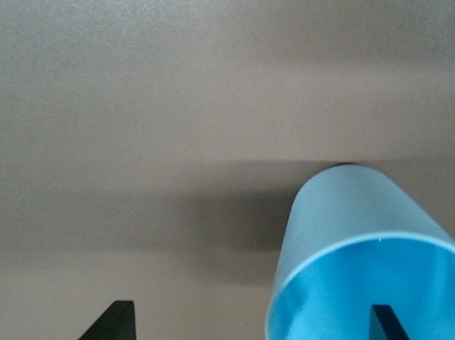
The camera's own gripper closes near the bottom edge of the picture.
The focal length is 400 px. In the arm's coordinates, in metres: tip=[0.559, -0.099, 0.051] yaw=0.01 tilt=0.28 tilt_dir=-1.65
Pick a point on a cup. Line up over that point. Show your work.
Cup: pixel (435, 282)
Going straight down, the gripper lands at: (261, 250)
Error right in the picture ≈ 0.077 m
Error up in the picture ≈ 0.011 m (measured in the arm's xy plane; from this camera angle, the point appears below the landing spot)
Picture right, in the arm's axes = (cos(yaw), sin(yaw)) = (cos(0.01), sin(0.01)) = (1.000, 0.010)
Picture up, in the arm's axes = (-sin(yaw), cos(yaw)) = (-0.010, 1.000)
Move = error right × picture right + error up × picture up = 0.077 × (1.000, 0.010) + 0.011 × (-0.010, 1.000) = (0.077, 0.012) m
New position = tip + move = (0.559, -0.099) + (0.077, 0.012) = (0.636, -0.087) m
Distance to move = √(0.077² + 0.012²) = 0.078 m
Lined up to begin with (within 0.02 m)? 0.078 ≥ 0.02, so no
